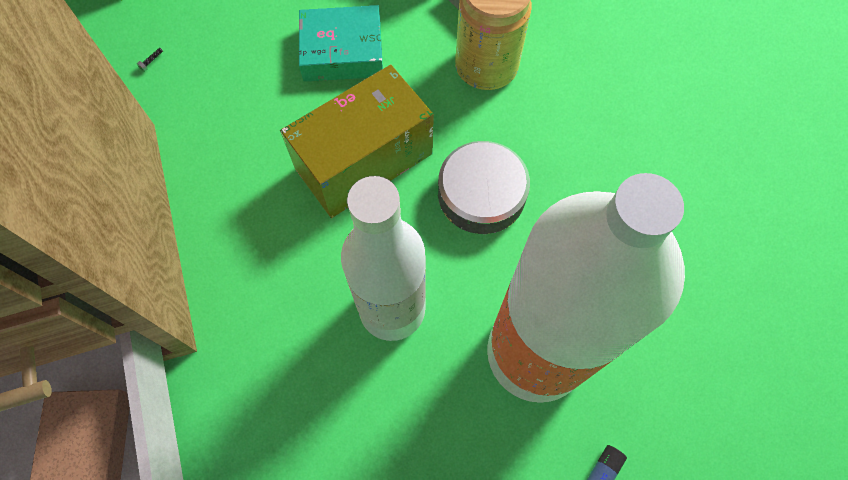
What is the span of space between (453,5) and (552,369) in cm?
45.1

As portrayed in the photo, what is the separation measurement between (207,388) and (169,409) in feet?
0.120

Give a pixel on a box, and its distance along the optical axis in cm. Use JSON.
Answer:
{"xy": [360, 137], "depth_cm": 57.2}

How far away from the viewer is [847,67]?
687 millimetres

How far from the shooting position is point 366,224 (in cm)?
37.4

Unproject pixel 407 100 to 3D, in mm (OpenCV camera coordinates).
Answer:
(-15, -125, 586)

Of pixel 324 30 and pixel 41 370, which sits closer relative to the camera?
pixel 41 370

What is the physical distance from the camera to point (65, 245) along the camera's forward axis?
0.374 metres

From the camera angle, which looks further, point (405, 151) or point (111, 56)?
point (111, 56)

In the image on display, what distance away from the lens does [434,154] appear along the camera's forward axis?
0.650m

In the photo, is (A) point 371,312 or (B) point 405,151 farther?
(B) point 405,151

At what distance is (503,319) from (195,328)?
29.0 centimetres

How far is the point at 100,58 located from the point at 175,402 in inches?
11.71

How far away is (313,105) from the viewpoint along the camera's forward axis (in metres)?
0.671

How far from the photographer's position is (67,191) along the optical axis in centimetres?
39.9

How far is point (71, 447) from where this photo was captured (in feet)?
1.658

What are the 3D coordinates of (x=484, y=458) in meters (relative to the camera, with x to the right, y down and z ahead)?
(0.050, 0.182, 0.544)

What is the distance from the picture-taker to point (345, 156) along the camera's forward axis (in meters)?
0.565

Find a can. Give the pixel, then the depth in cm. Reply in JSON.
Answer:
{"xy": [483, 187], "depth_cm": 59.7}
